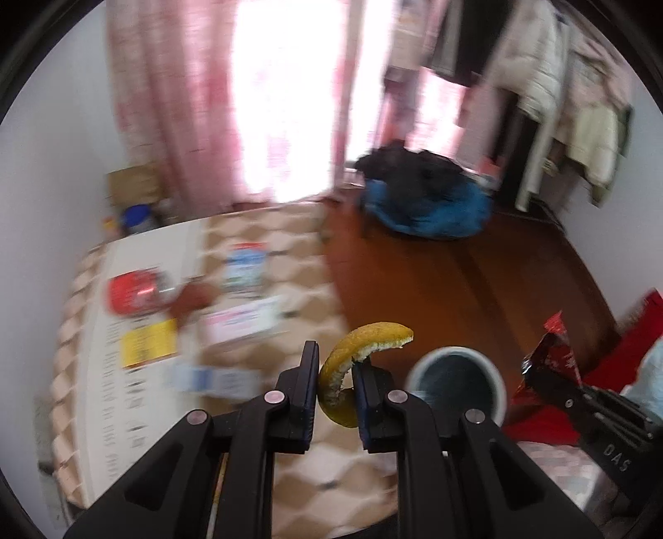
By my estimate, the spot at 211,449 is 0.060 m from the camera.
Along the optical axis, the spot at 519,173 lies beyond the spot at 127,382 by 0.511 m.
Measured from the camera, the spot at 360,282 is 0.938 m away.
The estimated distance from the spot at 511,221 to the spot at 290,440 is 1.708 m.
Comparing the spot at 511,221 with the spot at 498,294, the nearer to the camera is the spot at 498,294.
